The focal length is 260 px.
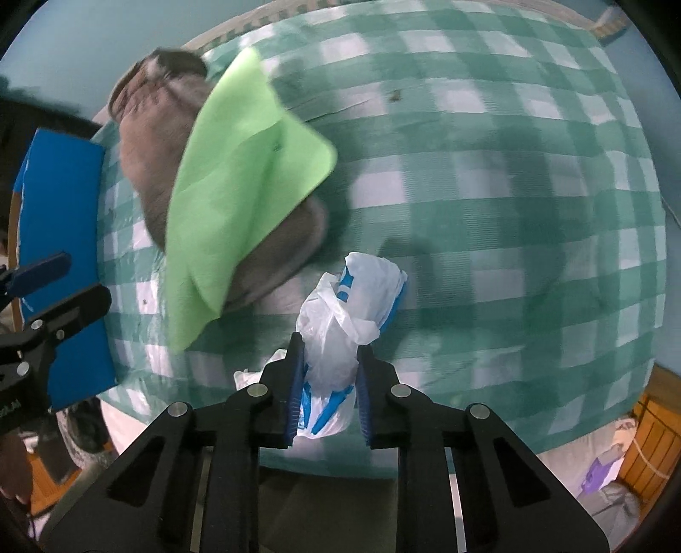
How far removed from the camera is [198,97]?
12.8 centimetres

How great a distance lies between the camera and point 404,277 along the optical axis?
0.443ft

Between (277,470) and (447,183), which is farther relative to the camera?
(277,470)

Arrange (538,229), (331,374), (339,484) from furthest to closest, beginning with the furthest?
(339,484)
(538,229)
(331,374)

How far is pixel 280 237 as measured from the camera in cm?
13.7

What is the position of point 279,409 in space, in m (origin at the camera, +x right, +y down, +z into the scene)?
(-0.015, 0.041, 0.071)

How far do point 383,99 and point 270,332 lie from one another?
0.565 feet

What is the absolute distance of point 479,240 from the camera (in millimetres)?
134

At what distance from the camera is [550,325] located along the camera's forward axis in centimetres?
12.2

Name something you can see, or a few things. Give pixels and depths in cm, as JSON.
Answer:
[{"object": "plastic bag", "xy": [349, 306], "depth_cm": 11.2}]

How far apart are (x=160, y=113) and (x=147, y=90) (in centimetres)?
3.0

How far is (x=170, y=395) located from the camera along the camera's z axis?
0.20 metres

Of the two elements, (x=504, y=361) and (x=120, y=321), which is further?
(x=120, y=321)

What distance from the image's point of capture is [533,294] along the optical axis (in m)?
0.12

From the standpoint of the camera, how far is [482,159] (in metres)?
0.13

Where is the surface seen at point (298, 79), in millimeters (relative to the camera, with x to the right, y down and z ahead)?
(-23, -145, 153)

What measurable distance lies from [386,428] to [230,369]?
0.15 meters

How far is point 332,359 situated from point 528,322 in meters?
0.12
